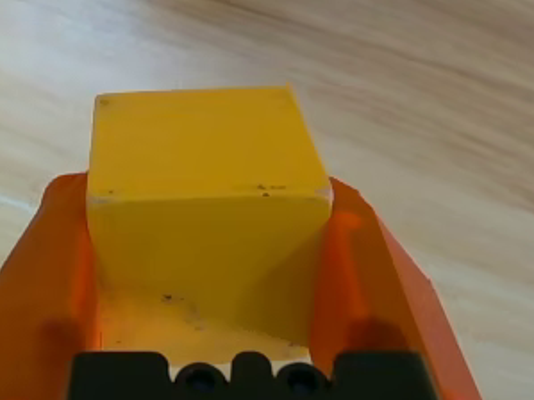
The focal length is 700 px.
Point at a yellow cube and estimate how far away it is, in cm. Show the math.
Location: (209, 186)
Endpoints: (90, 230), (326, 221)
Apparent size = √((326 - 90)² + (230 - 221)²) = 236 px
Actual size ≈ 4.1 cm
Distance = focal length · actual size / apparent size = 700 · 4.1 / 236 = 12.2 cm
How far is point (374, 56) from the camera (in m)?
0.235
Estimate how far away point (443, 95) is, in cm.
24.0
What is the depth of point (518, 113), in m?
0.242
